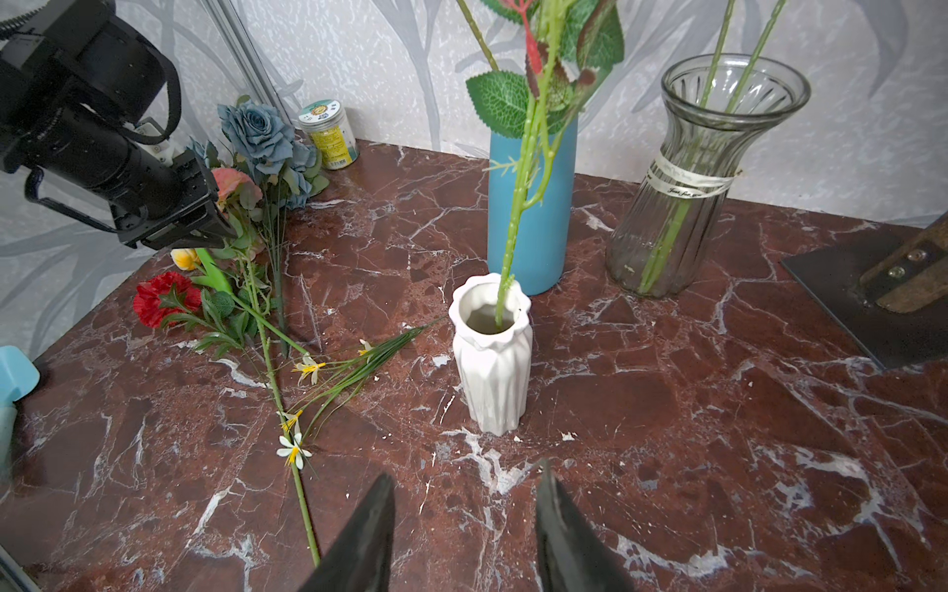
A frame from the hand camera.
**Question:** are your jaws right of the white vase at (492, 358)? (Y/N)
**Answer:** N

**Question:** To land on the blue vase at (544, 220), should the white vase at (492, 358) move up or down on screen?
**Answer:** up

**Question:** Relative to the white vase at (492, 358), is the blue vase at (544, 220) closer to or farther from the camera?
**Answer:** farther

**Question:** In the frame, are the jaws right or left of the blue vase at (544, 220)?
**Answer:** left

